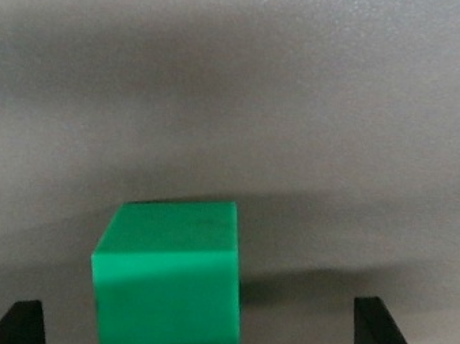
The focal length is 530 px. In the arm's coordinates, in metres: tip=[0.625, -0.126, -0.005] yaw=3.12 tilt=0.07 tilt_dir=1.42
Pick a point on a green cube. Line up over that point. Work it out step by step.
Green cube: pixel (166, 256)
Where the gripper would land: (200, 307)
Offset right in the image ~ -0.006 m
Offset up in the image ~ 0.031 m
Image right, in the arm's axes = (cos(yaw), sin(yaw)) = (cos(3.12), sin(3.12)) = (-1.000, 0.022)
Image up, in the arm's axes = (-sin(yaw), cos(yaw)) = (-0.022, -1.000)
Move = offset right * image right + offset up * image up = -0.006 * (-1.000, 0.022) + 0.031 * (-0.022, -1.000) = (0.005, -0.031) m
Target = tip + move = (0.625, -0.126) + (0.005, -0.031) = (0.630, -0.157) m
Distance to move = sqrt(0.005**2 + (-0.031)**2) = 0.031 m
Lined up already (within 0.02 m)? 0.031 >= 0.02, so no
